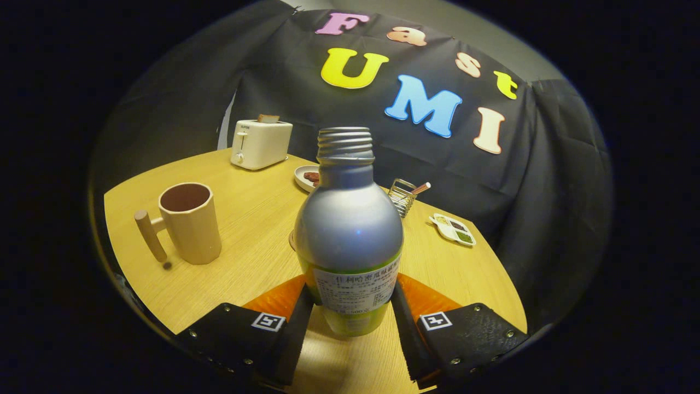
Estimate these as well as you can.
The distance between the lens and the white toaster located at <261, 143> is 47.4 cm.
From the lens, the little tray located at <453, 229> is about 46.9 cm away.
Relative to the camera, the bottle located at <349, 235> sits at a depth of 7.6 cm.
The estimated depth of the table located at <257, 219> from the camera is 31.2 cm.
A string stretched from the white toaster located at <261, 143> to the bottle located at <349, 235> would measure 54.2 cm.
